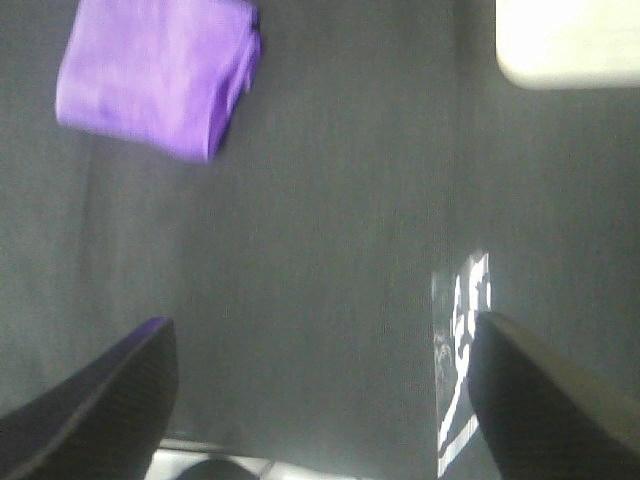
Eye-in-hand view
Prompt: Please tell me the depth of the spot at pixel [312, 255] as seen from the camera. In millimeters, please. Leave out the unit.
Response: 424

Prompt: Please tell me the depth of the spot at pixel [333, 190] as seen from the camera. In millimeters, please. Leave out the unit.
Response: 427

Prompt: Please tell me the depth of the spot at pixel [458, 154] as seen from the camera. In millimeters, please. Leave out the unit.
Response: 412

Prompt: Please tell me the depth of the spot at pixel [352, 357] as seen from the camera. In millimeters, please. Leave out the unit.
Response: 410

